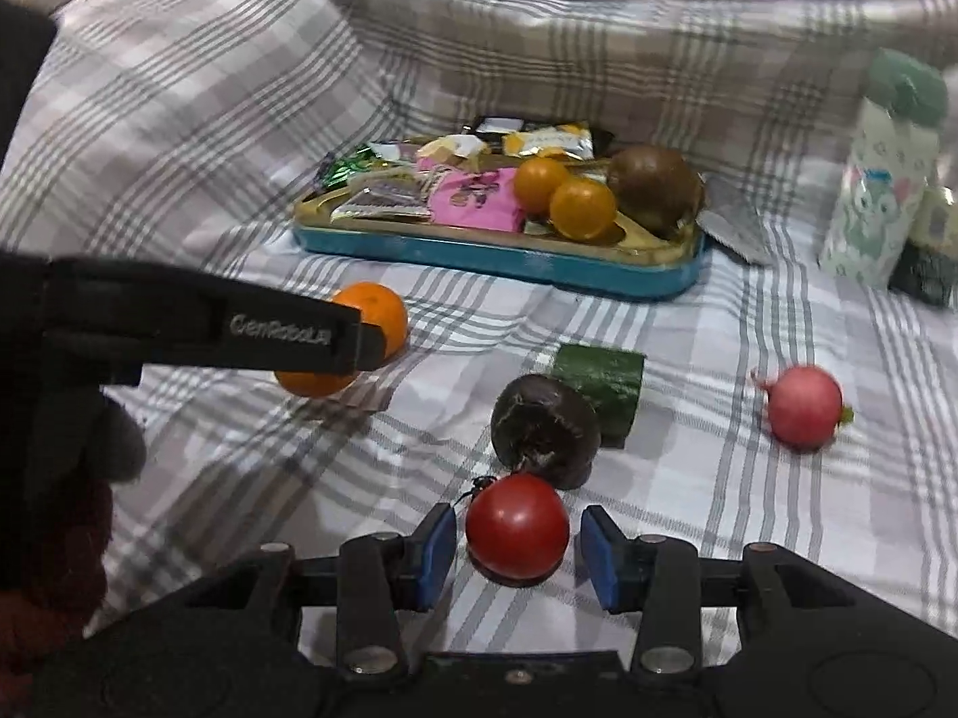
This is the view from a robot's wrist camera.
In reality, the red tomato is 2.9 cm wide.
The red tomato has a depth from the camera of 12.8 cm.
Along the camera's viewing axis, the dark round fruit is 16.8 cm out.
The segment joining the dark round fruit @ [546, 433] and the red tomato @ [517, 527] has a length of 4.6 cm.
